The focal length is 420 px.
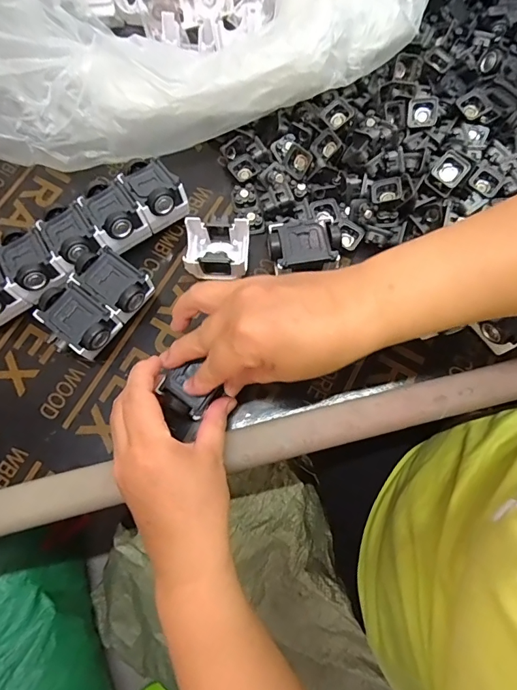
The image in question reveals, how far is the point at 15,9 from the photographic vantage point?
37.1 cm

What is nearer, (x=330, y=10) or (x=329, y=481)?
(x=330, y=10)

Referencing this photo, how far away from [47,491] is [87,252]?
8.02 inches

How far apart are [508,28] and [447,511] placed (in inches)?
19.40

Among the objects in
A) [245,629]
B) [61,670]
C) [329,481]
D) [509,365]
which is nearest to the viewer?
[245,629]

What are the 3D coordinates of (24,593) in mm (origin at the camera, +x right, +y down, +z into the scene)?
(-420, 446, 760)

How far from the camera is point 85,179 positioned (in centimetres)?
44.5

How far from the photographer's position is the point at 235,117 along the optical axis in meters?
0.405

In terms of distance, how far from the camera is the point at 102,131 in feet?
1.305

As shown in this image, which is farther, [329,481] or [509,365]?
[329,481]

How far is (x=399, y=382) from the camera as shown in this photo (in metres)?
0.372

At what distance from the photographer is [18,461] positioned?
363mm

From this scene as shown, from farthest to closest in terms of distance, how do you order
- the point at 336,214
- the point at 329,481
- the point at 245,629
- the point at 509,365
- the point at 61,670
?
the point at 61,670 → the point at 329,481 → the point at 336,214 → the point at 509,365 → the point at 245,629

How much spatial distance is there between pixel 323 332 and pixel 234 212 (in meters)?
0.215

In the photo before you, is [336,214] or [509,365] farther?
[336,214]

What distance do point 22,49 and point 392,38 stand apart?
335mm

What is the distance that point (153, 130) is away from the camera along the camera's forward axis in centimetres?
39.4

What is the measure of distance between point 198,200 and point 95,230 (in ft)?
0.365

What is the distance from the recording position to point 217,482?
298 mm

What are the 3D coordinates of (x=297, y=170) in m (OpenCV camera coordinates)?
(0.039, -0.174, 0.423)

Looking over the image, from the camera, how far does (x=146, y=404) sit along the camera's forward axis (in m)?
0.295

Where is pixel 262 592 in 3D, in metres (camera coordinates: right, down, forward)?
(0.006, 0.328, 0.562)

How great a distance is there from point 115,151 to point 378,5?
276 millimetres
